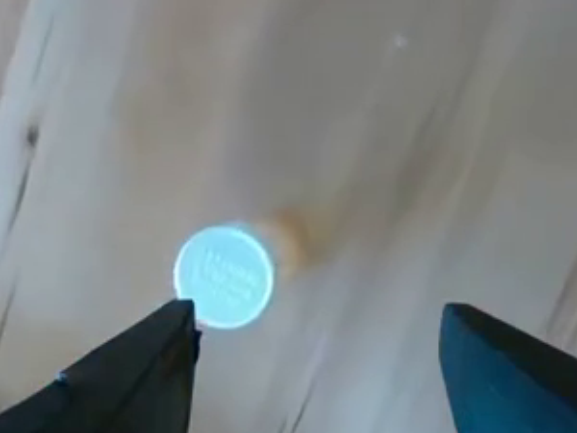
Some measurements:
### How far does the camera sit from the white cap?
It's roughly 16.9 centimetres from the lens.

### How wide must the gripper open to fit around the white cap?
Something like 2.8 centimetres.

